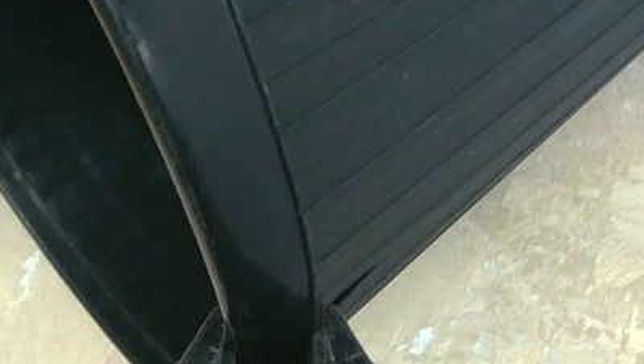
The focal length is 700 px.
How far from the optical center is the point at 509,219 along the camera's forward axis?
0.36 meters

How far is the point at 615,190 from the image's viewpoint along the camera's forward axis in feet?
1.24

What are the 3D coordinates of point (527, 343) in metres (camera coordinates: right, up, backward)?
(0.104, -0.083, -0.355)

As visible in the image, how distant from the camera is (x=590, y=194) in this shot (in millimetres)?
374

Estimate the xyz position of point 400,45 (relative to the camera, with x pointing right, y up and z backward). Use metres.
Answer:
(0.014, 0.025, -0.132)

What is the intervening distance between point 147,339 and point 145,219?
0.04m

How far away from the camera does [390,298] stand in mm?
341

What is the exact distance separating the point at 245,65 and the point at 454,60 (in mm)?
58

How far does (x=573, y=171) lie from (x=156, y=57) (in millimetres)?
322

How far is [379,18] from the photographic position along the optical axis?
0.419 ft

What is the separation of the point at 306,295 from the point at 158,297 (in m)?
0.13

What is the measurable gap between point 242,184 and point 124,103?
0.16 metres

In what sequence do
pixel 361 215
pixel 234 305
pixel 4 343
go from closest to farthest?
pixel 234 305 < pixel 361 215 < pixel 4 343

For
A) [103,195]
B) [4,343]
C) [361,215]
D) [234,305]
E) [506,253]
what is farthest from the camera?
[506,253]

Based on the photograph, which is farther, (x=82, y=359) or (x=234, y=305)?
(x=82, y=359)

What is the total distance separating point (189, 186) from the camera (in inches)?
3.86

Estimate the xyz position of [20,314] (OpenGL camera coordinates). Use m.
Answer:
(-0.135, -0.059, -0.300)

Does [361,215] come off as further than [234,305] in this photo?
Yes

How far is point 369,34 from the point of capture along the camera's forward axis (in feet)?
0.41

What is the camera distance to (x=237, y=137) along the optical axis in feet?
0.33

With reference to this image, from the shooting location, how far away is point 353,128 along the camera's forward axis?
0.13 meters

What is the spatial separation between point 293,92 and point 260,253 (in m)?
0.03

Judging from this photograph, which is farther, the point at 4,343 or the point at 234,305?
the point at 4,343
